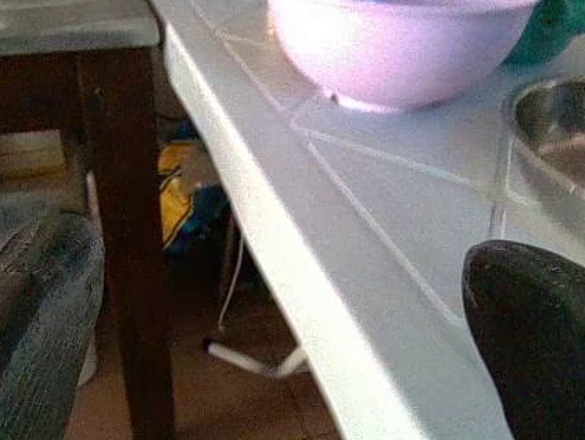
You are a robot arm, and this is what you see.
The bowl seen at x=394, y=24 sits 24.9 cm from the camera.
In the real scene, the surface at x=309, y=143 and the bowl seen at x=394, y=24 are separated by 6.5 cm, point to point.
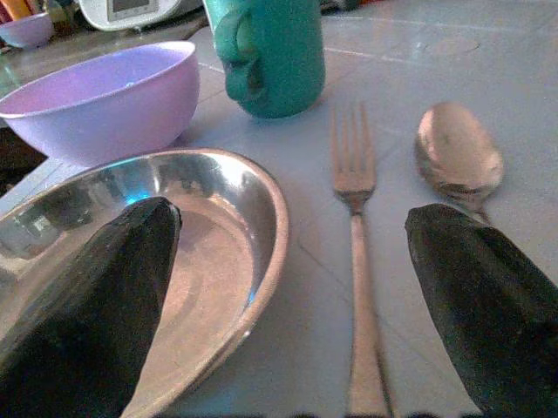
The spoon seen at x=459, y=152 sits 16.8 cm from the camera.
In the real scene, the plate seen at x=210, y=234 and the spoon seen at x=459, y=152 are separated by 12.7 cm, point to point.
